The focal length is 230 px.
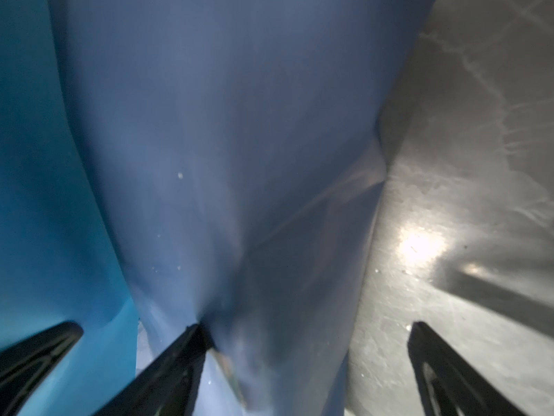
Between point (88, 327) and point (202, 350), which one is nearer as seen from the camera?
point (202, 350)

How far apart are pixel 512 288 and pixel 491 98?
0.219 feet

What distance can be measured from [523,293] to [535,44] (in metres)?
0.080

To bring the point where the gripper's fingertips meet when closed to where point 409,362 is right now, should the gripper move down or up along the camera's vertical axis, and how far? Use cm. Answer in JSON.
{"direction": "down", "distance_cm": 3.3}

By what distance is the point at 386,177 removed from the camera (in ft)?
0.323

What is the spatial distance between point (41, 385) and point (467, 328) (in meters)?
0.205

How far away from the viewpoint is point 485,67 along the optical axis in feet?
0.210

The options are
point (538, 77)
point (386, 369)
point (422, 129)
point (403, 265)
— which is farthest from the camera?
point (386, 369)

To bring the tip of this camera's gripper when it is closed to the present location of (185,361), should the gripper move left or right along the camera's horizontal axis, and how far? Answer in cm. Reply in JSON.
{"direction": "left", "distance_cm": 4.0}

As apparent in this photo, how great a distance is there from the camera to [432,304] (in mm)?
102

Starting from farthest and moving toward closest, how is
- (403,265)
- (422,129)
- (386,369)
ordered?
(386,369) > (403,265) > (422,129)

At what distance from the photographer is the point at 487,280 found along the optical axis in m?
0.083

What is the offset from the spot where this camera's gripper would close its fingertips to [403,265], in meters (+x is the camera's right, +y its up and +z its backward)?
(0.050, 0.022, -0.011)

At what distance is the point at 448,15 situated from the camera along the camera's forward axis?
0.218 feet

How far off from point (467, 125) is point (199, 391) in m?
0.163

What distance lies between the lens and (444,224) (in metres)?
0.087

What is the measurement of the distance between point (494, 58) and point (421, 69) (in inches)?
0.83

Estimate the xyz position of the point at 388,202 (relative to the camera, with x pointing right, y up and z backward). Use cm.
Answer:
(5.2, 0.2, -10.1)

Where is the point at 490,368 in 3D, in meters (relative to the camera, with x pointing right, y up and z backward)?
(0.095, -0.068, -0.093)

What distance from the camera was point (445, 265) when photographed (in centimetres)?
9.2

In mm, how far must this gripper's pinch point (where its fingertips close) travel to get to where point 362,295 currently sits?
52

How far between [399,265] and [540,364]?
0.200ft

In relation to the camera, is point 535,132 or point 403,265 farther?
point 403,265

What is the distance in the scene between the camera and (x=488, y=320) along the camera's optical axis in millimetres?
88

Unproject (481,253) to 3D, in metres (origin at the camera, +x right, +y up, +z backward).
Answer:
(0.080, -0.017, -0.081)

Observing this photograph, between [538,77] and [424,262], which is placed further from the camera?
[424,262]

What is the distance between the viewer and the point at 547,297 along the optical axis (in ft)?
0.234
